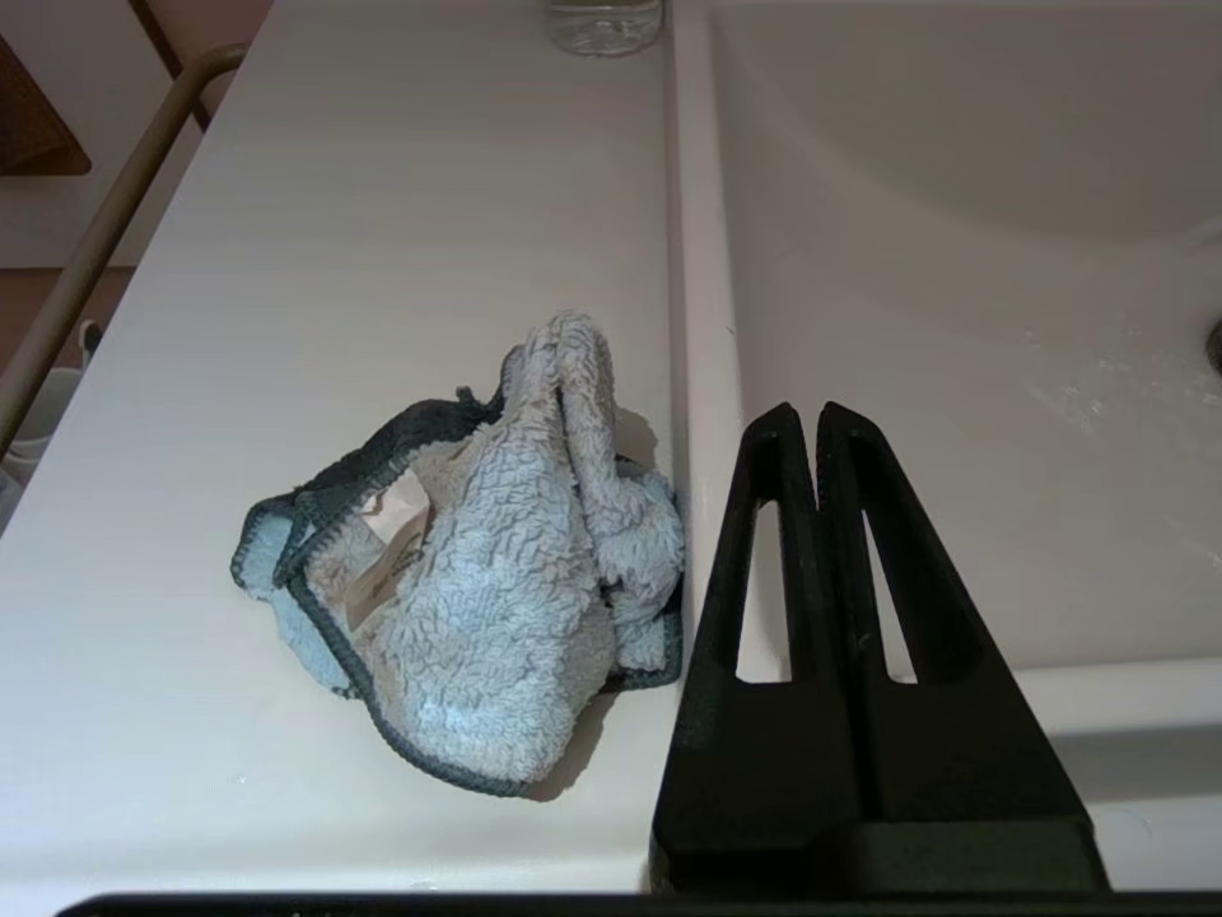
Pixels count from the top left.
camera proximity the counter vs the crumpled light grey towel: the crumpled light grey towel
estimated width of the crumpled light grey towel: 11.4 cm
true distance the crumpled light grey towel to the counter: 25.5 cm
